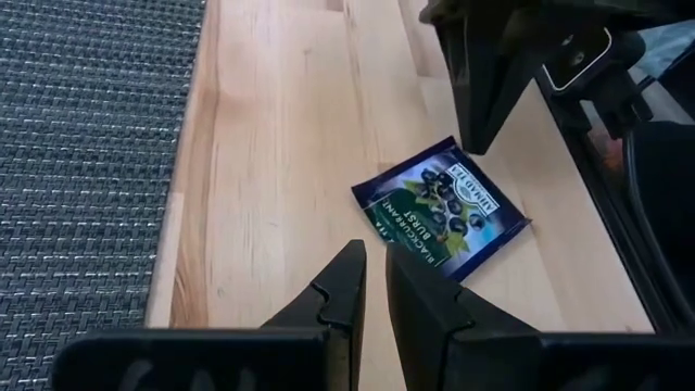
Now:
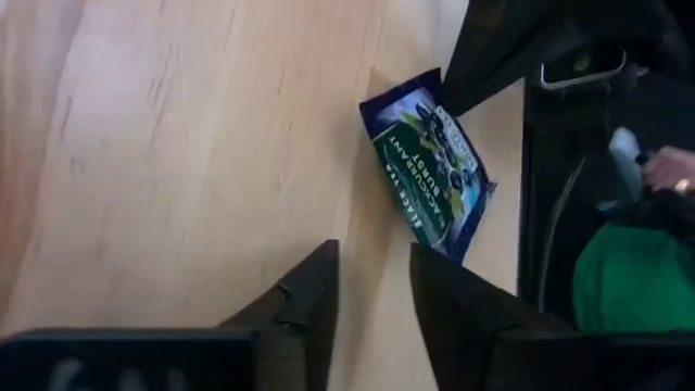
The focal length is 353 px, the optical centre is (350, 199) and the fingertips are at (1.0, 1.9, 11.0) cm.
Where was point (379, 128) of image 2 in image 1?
[373, 199]
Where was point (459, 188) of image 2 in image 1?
[462, 230]
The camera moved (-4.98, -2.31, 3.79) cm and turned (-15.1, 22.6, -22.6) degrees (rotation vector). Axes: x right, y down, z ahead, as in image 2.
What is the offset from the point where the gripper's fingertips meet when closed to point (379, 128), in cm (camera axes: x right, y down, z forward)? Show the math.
Same point in image 1: (373, 199)
Lens distortion: small
Without the rotation = (373, 199) rotated by (15.1, -22.6, 22.6) degrees = (248, 83)
Parallax in x = 248 − 379 = -131 px
Pixels from centre = 248 − 350 = -102 px
Depth = (focal length × move right − pixels from centre × move ahead) / parallax = (353 × (-4.98) − (-102) × 3.79) / (-131) = (-1757.94 − (-386.58)) / (-131) = -1371.36 / (-131) = 10.5 cm
Right of the camera = (x − centre x) × depth / focal length = (379 − 350) × 10.5 / 353 = 0.9 cm
Down from the camera = (y − centre y) × depth / focal length = (128 − 199) × 10.5 / 353 = -2.1 cm
Offset = (right, down, depth) − fingertips = (0.9, -2.1, 10.5) − (1.0, 1.9, 11.0) = (-0.1, -4.0, -0.5) cm
Would the fingertips close on that exact spot? no
